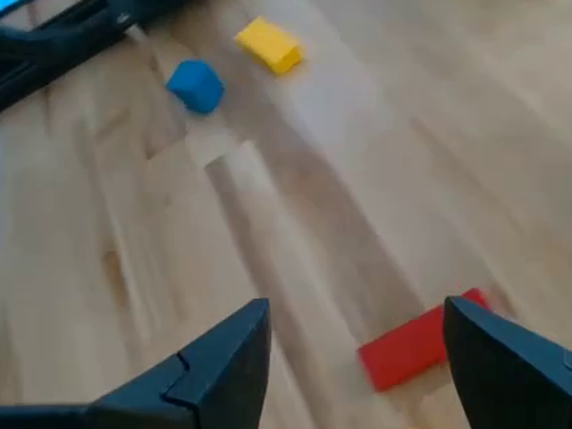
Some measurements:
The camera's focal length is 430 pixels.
to line up with the gripper, the yellow block at x=276, y=47 should go in the frame to the right.
Horizontal direction the blue cube at x=196, y=85 must be moved in the image to align with the gripper: right.
The vertical direction in the image that takes the gripper away from the blue cube at x=196, y=85 is down.
best vertical move in the frame to get closer to the yellow block at x=276, y=47: up
